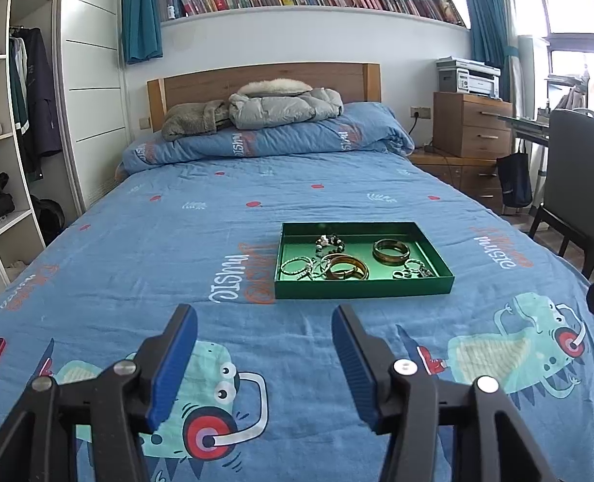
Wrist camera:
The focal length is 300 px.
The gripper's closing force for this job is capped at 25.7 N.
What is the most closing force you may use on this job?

The closing force is capped at 25.7 N.

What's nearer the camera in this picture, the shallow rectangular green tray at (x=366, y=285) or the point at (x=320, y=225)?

The shallow rectangular green tray at (x=366, y=285).

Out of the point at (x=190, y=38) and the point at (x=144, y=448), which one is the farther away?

The point at (x=190, y=38).

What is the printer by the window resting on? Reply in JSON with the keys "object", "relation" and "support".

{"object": "printer", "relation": "on", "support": "wooden drawer unit"}

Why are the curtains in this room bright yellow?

The curtains aren't yellow; they are teal.

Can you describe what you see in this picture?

A bedroom with a large bed in blue cartoon-print bedding, on which a green tray of bracelets and other jewellery sits in front of two dark gripper jaws, with a wardrobe on the left and drawers, a desk and a chair on the right.

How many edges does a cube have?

A cube has 12 edges.

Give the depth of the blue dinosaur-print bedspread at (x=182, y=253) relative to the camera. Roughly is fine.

60 centimetres.

